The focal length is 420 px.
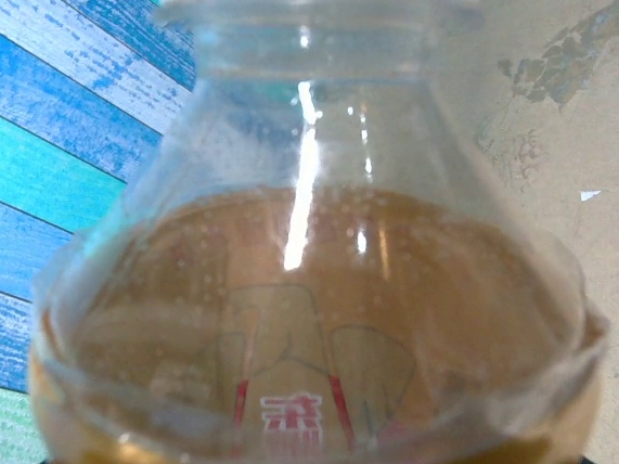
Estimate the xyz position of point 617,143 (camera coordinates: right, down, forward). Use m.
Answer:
(0.240, -0.069, 0.326)

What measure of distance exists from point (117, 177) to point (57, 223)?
100 mm

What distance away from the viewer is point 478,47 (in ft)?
1.671

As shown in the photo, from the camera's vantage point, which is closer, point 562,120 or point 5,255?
point 562,120

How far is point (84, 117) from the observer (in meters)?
0.571

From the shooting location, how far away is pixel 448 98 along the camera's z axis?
507 millimetres

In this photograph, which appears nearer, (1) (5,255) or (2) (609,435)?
(2) (609,435)

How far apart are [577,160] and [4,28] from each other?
0.656 m

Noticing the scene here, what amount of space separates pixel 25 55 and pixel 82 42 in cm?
7.8

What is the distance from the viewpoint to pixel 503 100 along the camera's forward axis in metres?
0.438

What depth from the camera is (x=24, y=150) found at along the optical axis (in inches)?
20.48

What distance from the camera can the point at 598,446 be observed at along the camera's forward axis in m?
0.247

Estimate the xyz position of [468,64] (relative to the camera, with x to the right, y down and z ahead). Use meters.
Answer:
(0.191, -0.201, 0.508)

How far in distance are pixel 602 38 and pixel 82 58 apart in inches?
24.20

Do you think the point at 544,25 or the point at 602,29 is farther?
the point at 544,25

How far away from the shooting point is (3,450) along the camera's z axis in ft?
1.491

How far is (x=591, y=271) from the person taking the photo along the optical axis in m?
0.297
